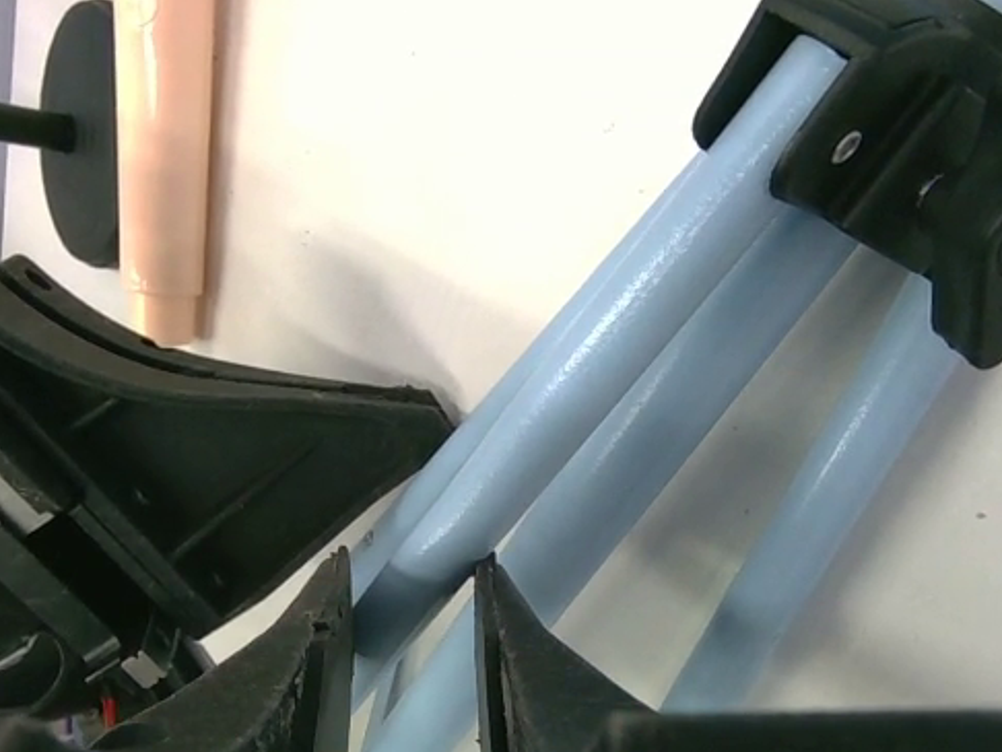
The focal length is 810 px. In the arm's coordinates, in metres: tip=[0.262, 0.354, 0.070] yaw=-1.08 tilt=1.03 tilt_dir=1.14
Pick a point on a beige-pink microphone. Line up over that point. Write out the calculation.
Beige-pink microphone: at (163, 11)
Going straight down, the gripper lands at: (422, 581)
Error right in the image ≈ -0.167 m
Error up in the image ≈ 0.162 m
Image right, in the arm's axes = (cos(yaw), sin(yaw)) = (cos(-1.08), sin(-1.08)) = (0.471, -0.882)
Image up, in the arm's axes = (-sin(yaw), cos(yaw)) = (0.882, 0.471)
Move = error right × image right + error up × image up = -0.167 × (0.471, -0.882) + 0.162 × (0.882, 0.471) = (0.064, 0.224) m
Target = tip + move = (0.262, 0.354) + (0.064, 0.224) = (0.326, 0.578) m
Distance to move = √(0.064² + 0.224²) = 0.233 m
Lined up before moving (within 0.02 m)? 0.233 ≥ 0.02, so no
